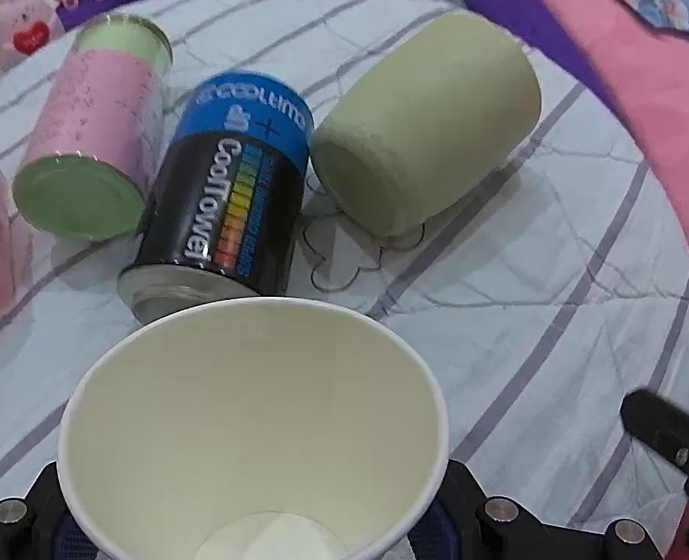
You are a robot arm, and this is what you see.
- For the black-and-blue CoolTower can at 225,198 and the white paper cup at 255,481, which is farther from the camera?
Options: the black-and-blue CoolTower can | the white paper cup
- the black-and-blue CoolTower can
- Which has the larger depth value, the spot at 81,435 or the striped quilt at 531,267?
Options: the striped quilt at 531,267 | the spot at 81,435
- the striped quilt at 531,267
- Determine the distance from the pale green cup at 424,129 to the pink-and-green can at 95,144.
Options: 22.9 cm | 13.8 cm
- 13.8 cm
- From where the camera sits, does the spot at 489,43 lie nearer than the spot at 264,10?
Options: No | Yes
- Yes
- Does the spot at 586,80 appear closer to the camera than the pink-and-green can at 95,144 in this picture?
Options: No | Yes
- No
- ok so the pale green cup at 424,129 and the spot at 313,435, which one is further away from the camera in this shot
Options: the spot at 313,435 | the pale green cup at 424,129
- the pale green cup at 424,129
